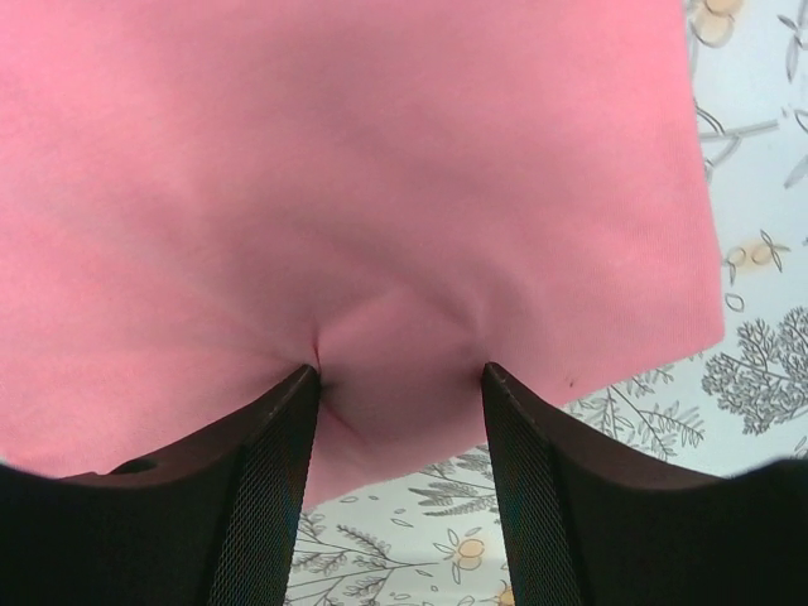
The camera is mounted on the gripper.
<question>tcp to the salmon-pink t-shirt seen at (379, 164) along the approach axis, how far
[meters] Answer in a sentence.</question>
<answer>Moving straight along its axis, the tool tip reaches the level of the salmon-pink t-shirt seen at (379, 164) after 0.031 meters.</answer>
